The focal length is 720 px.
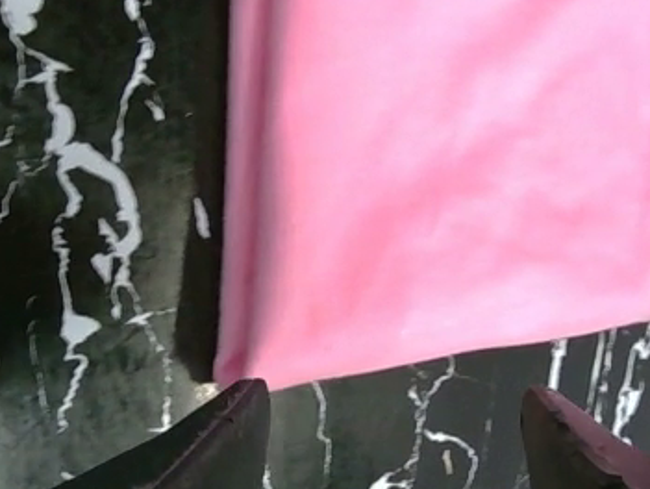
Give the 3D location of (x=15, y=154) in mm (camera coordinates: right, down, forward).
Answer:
(-63, -18, 157)

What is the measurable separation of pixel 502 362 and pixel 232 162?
0.145 metres

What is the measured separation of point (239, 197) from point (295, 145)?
19 mm

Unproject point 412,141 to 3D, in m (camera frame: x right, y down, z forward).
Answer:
(0.024, -0.028, 0.201)

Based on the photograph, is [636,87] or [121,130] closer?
[121,130]

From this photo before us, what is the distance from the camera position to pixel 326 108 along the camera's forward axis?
184mm

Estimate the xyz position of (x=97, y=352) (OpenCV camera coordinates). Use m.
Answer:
(-0.053, 0.026, 0.174)

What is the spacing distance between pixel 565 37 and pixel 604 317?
0.344 feet

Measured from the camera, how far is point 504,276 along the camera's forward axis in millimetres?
227

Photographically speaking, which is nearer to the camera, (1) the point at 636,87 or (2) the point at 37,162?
(2) the point at 37,162

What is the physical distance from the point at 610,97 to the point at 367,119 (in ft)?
0.379

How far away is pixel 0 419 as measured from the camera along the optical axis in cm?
16.3

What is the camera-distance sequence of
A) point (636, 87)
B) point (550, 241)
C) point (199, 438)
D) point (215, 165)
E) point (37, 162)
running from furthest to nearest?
point (636, 87), point (550, 241), point (215, 165), point (37, 162), point (199, 438)

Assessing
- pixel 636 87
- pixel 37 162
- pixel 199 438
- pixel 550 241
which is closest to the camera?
pixel 199 438

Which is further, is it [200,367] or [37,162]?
[200,367]

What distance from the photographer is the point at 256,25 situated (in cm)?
17.6

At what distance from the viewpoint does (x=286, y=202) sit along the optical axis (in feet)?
0.587

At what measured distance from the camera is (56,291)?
0.166m

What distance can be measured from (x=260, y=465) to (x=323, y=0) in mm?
109

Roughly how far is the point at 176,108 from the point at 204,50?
0.015 meters

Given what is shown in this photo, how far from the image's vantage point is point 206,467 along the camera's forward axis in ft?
0.335

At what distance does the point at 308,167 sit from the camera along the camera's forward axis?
18.2cm

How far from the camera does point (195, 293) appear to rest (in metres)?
0.188
